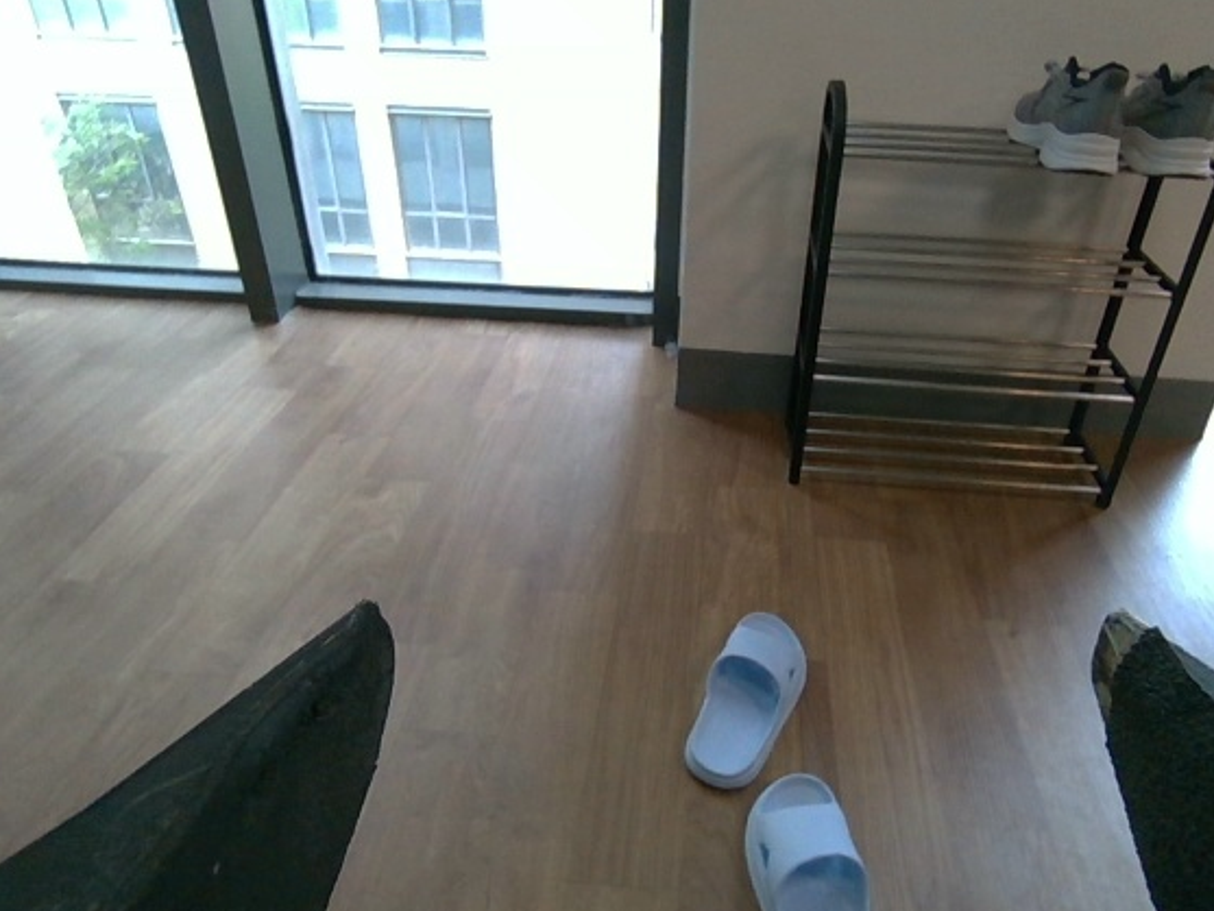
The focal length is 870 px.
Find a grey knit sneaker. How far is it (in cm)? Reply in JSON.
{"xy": [1167, 112], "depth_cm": 92.6}
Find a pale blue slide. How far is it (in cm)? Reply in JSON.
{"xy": [807, 875], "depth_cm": 66.8}
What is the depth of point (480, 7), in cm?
163.6
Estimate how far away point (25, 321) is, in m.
1.643
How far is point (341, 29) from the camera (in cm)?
168.2
